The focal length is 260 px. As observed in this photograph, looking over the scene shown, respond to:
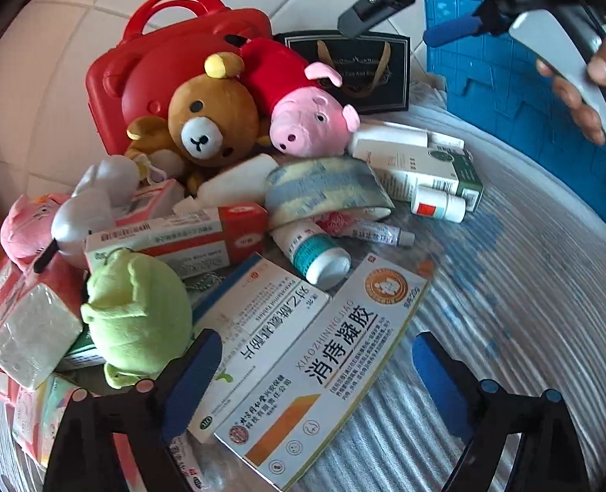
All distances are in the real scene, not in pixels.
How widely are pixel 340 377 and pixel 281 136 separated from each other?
21.4 centimetres

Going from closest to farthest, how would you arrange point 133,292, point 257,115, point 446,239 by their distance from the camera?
1. point 133,292
2. point 446,239
3. point 257,115

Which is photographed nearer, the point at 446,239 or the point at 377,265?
the point at 377,265

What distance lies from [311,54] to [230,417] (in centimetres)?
46.2

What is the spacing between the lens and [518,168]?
0.283m

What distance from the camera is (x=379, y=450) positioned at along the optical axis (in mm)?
101

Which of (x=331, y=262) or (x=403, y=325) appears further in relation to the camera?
(x=331, y=262)

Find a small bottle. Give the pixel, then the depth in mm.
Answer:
[316,251], 168 mm

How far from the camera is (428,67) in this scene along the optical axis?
1.284ft

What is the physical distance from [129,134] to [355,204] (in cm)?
24.5

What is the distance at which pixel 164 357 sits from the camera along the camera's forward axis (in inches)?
4.21

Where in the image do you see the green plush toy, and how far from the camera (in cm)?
(136,314), 9.5 cm

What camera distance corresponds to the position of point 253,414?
10.2 cm

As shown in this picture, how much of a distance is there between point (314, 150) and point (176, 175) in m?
0.161

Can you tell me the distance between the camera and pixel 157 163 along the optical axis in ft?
0.808

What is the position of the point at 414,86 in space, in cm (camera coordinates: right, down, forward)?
(31.5, -47.3, 59.6)

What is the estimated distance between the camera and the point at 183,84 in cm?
23.0

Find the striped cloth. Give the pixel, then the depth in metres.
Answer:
[526, 314], 0.139 metres

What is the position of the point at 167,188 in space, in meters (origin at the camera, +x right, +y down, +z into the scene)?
(-0.133, -0.058, 0.225)

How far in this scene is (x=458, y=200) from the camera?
205 mm

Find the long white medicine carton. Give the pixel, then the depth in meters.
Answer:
(329, 368), 0.115 meters
